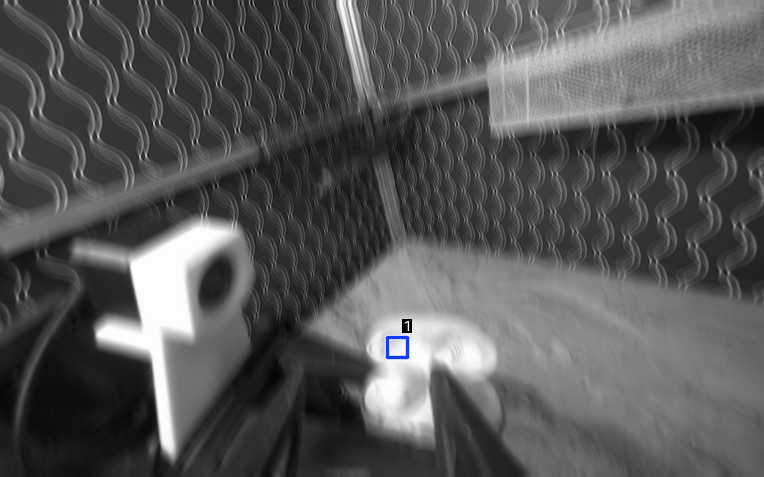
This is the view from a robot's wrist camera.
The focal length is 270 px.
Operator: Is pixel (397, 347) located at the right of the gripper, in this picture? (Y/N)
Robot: Y
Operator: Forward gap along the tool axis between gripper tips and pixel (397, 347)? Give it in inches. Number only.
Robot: 0.8
